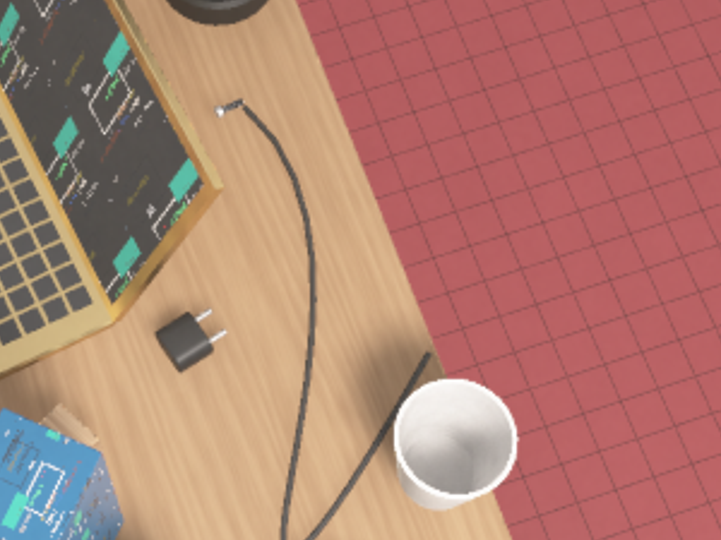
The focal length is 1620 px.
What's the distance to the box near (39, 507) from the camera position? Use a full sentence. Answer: From the viewpoint of this photo, the box near (39, 507) is 0.92 m away.
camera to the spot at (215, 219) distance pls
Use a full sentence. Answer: The z-distance from the camera to the spot at (215, 219) is 1.22 m.
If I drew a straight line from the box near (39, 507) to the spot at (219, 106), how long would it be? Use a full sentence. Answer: The distance from the box near (39, 507) to the spot at (219, 106) is 0.42 m.
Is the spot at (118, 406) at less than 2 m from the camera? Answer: Yes
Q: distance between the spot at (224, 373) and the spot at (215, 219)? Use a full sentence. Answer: Going straight from the spot at (224, 373) to the spot at (215, 219) covers 0.12 m.
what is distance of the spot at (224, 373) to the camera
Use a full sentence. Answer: The z-distance from the camera to the spot at (224, 373) is 1.18 m.
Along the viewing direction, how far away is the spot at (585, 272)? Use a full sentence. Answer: The depth at the spot at (585, 272) is 2.12 m.
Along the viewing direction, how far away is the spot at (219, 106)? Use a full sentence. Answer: The spot at (219, 106) appears at a camera distance of 1.24 m.
